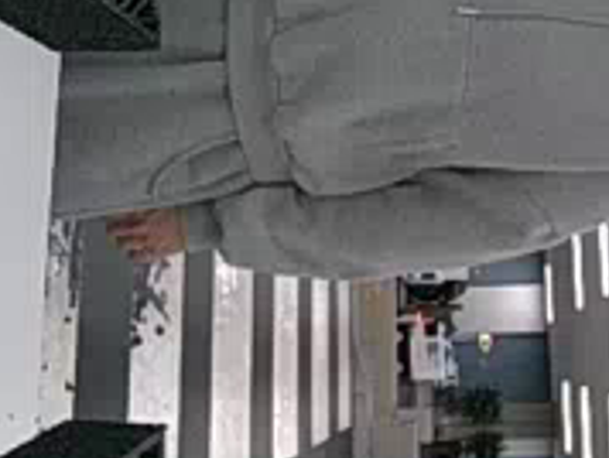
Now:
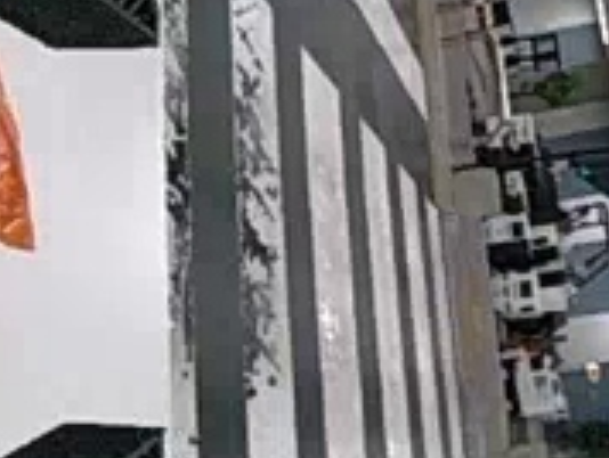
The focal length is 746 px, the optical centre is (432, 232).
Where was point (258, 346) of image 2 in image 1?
[147, 294]
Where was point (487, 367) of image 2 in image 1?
[382, 329]
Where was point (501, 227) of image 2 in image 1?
hidden
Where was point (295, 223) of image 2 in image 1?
hidden
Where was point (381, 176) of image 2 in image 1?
hidden
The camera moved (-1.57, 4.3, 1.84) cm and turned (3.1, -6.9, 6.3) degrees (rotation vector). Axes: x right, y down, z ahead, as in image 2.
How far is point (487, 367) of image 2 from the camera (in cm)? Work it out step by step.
Match in image 1: (382, 329)
Lens distortion: small
Corrected for the turn = (382, 329) rotated by (-3.1, 6.9, -6.3) degrees = (485, 370)
Parallax in y = 370 - 367 = 3 px, too small to triangulate
Estimated depth ≈ 714.2 cm
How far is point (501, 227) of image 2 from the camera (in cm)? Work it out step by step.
Match in image 1: hidden, so can't triangulate
Estimated depth ≈ 933.9 cm
